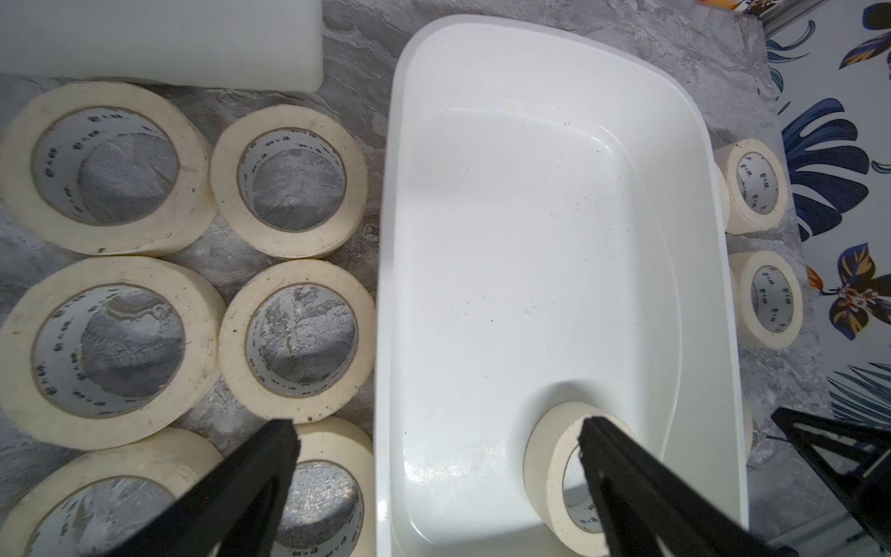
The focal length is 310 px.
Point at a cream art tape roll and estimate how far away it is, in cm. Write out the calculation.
Position in the image: (81, 114)
Edge pixels: (106, 255), (109, 83)
Span in the image = √((109 − 106)² + (255 − 83)²) = 172 px
True span ≈ 11.5 cm
Depth = focal length × true span / span in the image = 310 × 11.5 / 172 = 20.7 cm
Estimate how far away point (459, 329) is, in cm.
30.7
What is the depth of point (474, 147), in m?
0.34
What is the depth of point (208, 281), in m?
0.25
